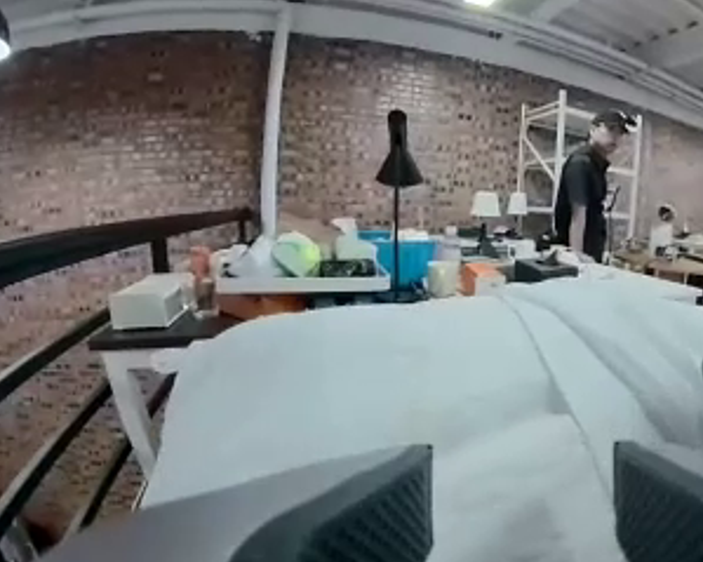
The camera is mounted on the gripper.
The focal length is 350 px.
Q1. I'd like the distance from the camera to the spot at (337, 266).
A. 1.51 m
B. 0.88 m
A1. B

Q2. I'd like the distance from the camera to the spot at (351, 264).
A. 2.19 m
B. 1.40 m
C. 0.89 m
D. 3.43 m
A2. C

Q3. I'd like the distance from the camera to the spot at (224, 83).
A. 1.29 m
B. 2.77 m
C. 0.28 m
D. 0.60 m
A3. B

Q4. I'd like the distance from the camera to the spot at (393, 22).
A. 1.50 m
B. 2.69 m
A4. B

